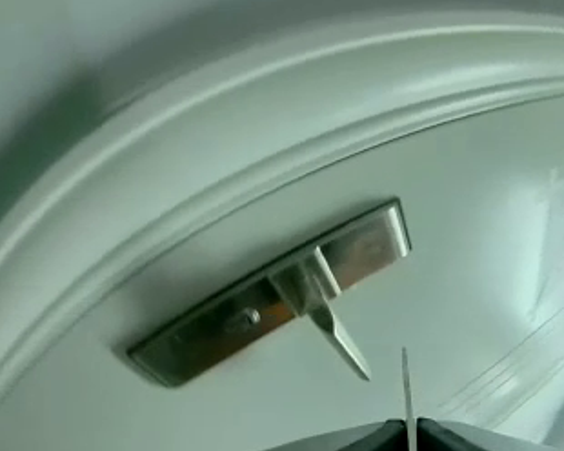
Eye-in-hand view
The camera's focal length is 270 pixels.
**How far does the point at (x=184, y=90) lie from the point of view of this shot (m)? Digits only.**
0.209

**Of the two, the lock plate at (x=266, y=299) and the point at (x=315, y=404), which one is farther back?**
point at (x=315, y=404)

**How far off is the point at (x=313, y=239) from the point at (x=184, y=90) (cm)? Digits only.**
17.2

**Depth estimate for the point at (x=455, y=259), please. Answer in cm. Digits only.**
32.8

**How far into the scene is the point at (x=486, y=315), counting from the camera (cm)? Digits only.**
38.0

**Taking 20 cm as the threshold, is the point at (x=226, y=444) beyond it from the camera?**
yes

